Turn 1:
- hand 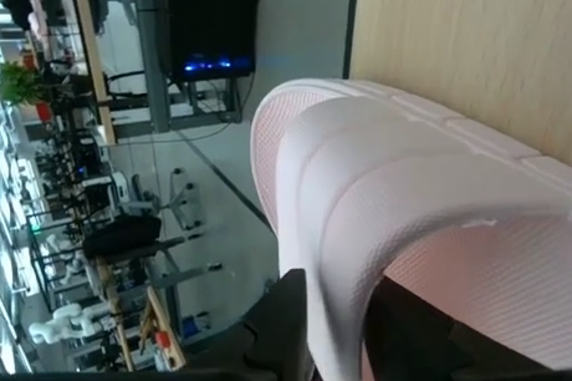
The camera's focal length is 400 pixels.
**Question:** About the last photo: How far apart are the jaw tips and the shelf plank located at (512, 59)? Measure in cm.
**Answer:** approx. 7.9 cm

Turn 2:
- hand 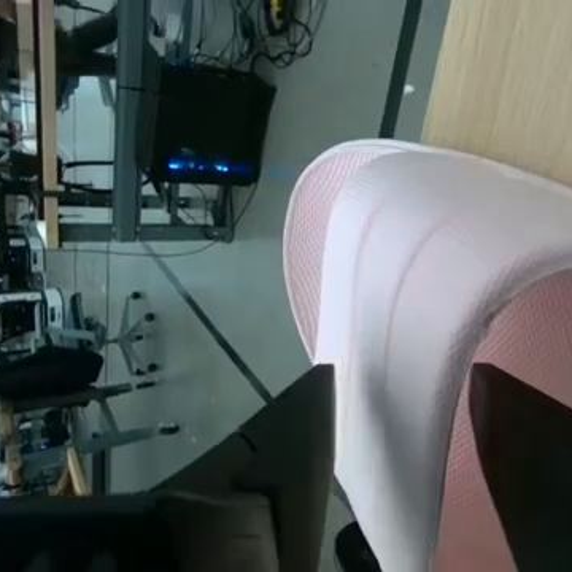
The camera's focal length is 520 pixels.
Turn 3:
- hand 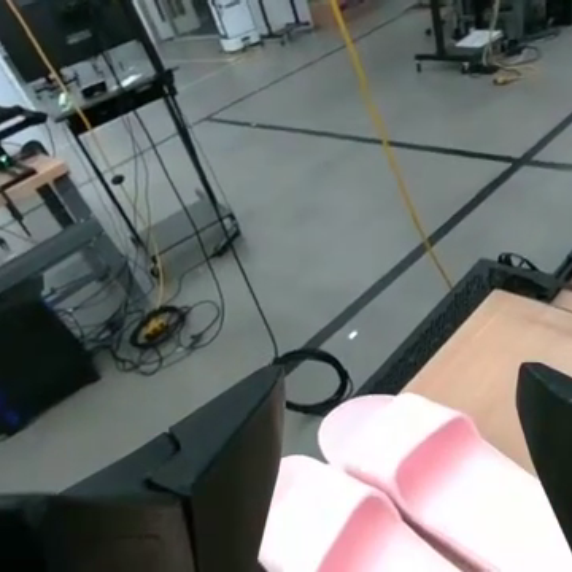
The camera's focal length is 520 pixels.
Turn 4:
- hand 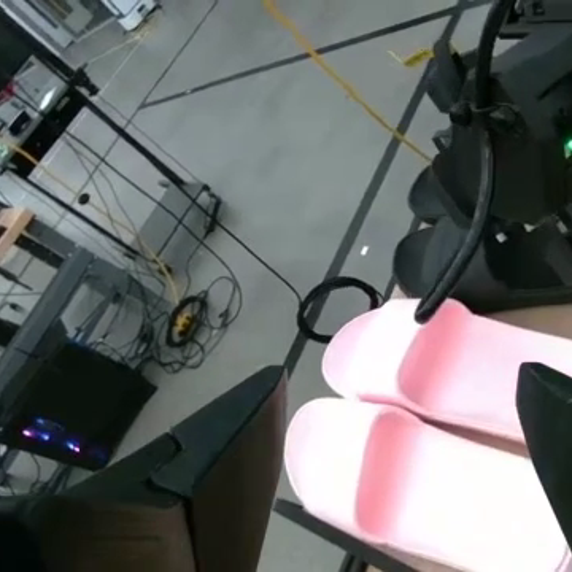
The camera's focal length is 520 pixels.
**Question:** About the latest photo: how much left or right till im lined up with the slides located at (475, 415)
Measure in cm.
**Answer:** right 8.0 cm

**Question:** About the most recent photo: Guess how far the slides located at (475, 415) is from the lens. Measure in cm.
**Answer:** approx. 37.4 cm

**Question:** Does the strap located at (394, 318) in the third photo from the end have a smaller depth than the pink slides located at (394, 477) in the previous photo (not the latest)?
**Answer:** yep

